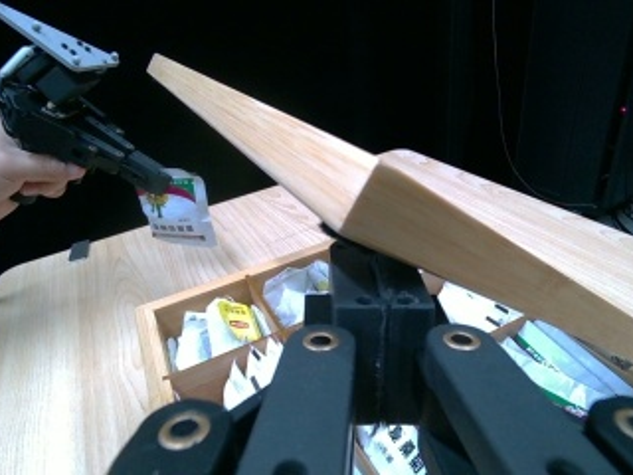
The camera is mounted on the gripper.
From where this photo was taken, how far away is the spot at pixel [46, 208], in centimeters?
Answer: about 111.5 centimeters
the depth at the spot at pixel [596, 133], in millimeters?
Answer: about 1508 millimeters
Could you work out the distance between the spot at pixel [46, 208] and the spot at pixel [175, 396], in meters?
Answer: about 1.093 meters
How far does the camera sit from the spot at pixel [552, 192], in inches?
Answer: about 67.9 inches
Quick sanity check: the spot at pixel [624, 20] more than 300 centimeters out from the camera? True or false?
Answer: false
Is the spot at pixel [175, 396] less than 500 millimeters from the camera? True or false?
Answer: true
